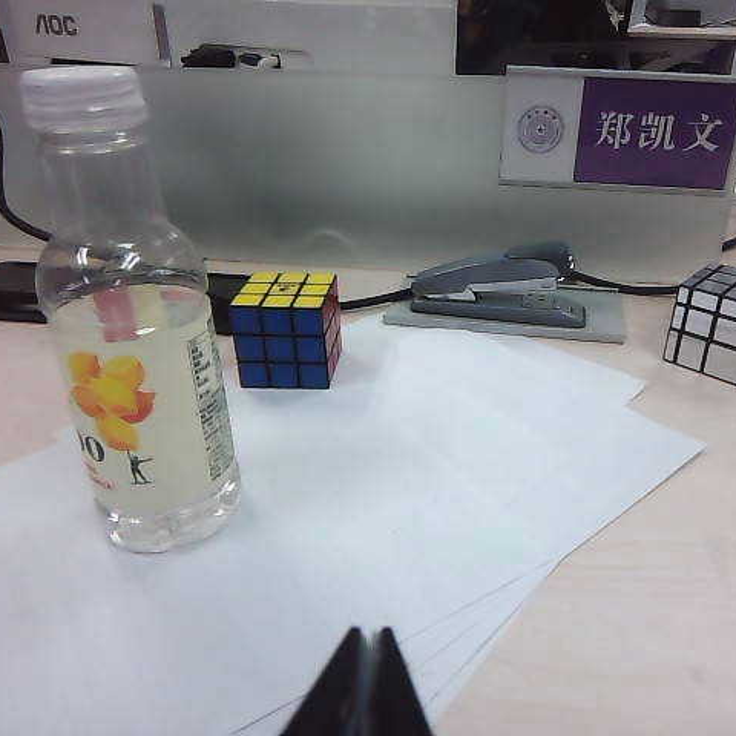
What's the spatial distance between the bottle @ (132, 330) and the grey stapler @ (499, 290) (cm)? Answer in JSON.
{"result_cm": 31.0}
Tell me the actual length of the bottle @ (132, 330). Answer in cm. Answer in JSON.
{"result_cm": 20.1}
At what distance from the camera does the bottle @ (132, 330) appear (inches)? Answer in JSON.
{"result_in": 10.5}
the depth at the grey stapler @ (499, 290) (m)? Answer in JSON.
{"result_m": 0.526}
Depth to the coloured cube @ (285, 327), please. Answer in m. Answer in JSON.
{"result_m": 0.424}
